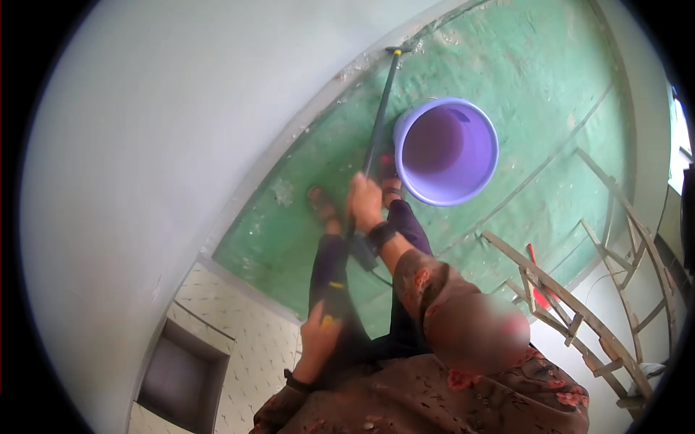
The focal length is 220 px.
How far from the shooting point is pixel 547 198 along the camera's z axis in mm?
973

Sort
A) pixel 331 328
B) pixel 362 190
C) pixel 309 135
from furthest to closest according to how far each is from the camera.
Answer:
pixel 309 135, pixel 362 190, pixel 331 328

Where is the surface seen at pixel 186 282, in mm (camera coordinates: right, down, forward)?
(-971, 349, 937)

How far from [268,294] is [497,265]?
1557mm

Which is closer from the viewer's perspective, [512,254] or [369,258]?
[369,258]

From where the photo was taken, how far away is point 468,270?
129.2 cm

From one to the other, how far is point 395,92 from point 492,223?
2.874ft

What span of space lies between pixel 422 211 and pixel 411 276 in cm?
71.6

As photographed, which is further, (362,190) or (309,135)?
(309,135)

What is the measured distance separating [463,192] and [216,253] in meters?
1.315

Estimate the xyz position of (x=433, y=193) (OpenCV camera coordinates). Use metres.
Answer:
(0.281, -0.101, 0.804)

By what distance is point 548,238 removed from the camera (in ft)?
3.717

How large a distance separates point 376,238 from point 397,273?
74 millimetres

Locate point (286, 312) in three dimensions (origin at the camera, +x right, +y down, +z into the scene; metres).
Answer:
(-0.493, 0.631, 1.370)

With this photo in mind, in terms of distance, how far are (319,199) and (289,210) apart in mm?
165

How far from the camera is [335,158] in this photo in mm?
860

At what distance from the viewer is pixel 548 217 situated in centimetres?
104.8

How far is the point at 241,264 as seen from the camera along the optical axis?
3.905 ft

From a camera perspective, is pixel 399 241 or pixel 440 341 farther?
pixel 399 241

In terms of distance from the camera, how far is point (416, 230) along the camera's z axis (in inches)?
25.51

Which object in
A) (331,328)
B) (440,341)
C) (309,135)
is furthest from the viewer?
(309,135)

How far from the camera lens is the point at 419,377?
0.205 meters

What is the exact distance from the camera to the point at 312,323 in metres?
0.383
